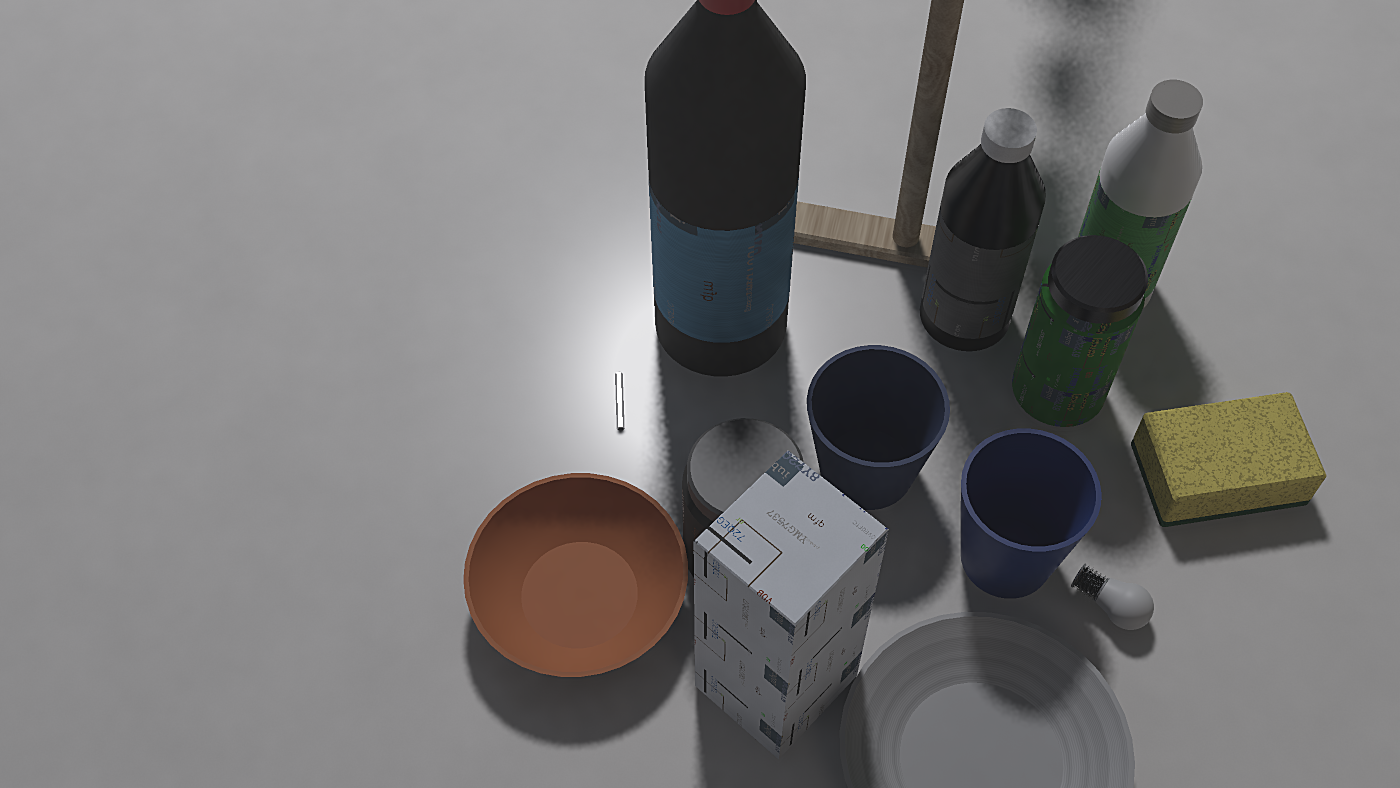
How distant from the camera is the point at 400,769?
906 millimetres

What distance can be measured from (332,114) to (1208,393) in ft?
2.108

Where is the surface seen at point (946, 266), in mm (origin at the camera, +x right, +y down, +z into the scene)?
(153, -79, 994)

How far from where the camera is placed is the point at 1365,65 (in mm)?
1188

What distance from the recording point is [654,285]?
101.5 centimetres

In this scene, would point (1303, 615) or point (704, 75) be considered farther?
point (1303, 615)

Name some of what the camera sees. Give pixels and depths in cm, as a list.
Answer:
- bowl (575,574): 96.5 cm
- jar (1079,330): 92.8 cm

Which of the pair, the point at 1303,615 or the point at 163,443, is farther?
the point at 163,443

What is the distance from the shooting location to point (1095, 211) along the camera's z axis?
1.006m

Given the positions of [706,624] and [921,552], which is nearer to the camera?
[706,624]

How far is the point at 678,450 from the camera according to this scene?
1.015m

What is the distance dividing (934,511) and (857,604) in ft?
0.608

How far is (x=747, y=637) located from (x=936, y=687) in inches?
6.69

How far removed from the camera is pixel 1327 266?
109.0cm

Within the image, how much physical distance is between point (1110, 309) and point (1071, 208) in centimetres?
22.2

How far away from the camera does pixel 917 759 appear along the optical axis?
904 mm

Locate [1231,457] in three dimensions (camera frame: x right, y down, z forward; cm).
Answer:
(32.2, 3.8, 97.0)

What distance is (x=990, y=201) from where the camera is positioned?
0.935 metres
